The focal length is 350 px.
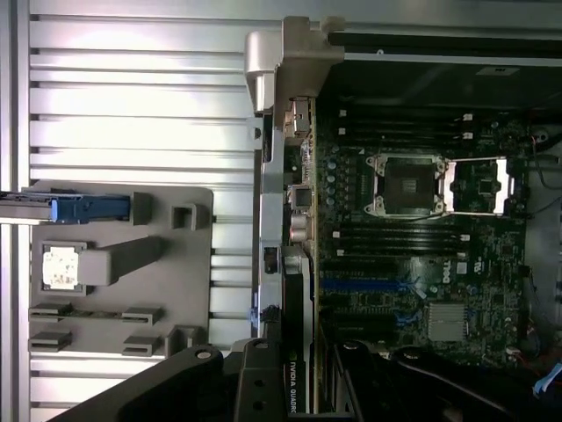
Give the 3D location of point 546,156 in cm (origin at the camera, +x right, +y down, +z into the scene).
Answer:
(32.3, -7.2, 41.4)

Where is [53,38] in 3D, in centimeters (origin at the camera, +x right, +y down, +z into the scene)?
(-27.9, -21.7, 41.9)

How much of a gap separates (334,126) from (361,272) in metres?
0.174

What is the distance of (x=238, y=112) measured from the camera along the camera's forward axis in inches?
16.52

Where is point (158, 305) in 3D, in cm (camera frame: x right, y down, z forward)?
(-14.9, 11.1, 42.3)

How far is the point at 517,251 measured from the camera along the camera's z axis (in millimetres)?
407

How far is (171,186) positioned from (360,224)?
231 millimetres

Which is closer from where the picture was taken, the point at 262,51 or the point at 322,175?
the point at 262,51

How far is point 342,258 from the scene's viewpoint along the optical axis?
0.405 m

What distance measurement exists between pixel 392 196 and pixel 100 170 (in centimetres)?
35.5

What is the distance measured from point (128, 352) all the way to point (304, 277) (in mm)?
347

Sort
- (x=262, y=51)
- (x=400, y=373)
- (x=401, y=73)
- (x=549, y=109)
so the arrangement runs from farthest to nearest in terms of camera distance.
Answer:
1. (x=549, y=109)
2. (x=401, y=73)
3. (x=262, y=51)
4. (x=400, y=373)

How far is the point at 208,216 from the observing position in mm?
420

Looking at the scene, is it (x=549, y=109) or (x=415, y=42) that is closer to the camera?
(x=415, y=42)

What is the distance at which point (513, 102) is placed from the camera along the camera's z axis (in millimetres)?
370

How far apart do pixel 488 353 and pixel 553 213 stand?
18.9cm

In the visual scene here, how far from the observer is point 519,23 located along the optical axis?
423mm

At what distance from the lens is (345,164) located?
402 millimetres

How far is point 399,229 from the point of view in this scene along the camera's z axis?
0.405 metres

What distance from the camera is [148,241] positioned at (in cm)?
39.1

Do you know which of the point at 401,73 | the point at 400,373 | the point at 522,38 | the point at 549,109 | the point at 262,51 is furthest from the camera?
the point at 522,38

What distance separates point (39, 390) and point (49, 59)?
1.368 ft

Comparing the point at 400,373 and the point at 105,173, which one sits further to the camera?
the point at 105,173
